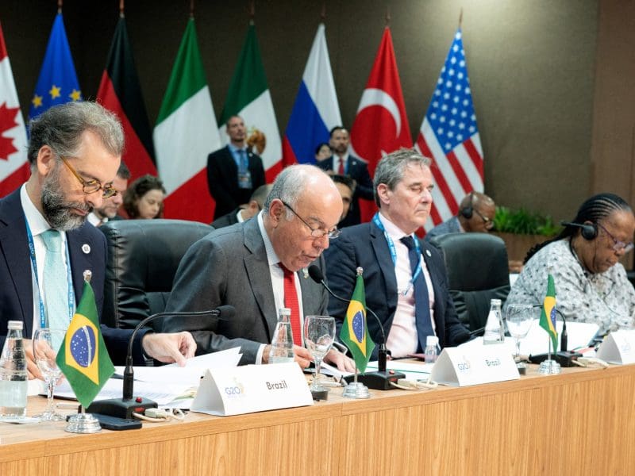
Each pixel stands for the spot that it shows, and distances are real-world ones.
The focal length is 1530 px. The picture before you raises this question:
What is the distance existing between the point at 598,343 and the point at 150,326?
6.04 ft

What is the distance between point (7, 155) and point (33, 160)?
7.46m

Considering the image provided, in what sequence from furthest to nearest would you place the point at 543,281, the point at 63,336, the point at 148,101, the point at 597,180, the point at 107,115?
the point at 148,101 > the point at 597,180 > the point at 543,281 > the point at 107,115 > the point at 63,336

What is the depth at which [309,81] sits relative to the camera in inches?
568

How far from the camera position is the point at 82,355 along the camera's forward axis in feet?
9.03

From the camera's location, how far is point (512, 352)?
16.5 feet

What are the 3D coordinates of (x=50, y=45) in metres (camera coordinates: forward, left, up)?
(13.10, 2.29, 1.65)

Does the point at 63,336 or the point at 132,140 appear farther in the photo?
the point at 132,140

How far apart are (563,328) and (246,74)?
9.52 m

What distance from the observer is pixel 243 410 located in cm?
304

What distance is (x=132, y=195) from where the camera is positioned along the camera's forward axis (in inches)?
390

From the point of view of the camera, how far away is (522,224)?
13.5 meters

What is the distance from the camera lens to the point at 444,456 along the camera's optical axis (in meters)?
3.89

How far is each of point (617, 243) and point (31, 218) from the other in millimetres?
3292

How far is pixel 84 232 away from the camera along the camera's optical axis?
4479 mm

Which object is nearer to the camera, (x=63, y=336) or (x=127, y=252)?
(x=63, y=336)

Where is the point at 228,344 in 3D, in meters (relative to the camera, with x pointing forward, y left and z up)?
(4.42, 0.26, -0.31)

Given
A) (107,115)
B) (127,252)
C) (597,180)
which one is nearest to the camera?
(107,115)

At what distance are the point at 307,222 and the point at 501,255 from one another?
2788 mm

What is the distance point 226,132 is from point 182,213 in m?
0.94

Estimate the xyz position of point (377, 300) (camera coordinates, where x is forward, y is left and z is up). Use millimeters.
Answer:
(5863, -230, -240)

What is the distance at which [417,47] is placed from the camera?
49.7 ft

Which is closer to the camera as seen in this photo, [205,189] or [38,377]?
[38,377]
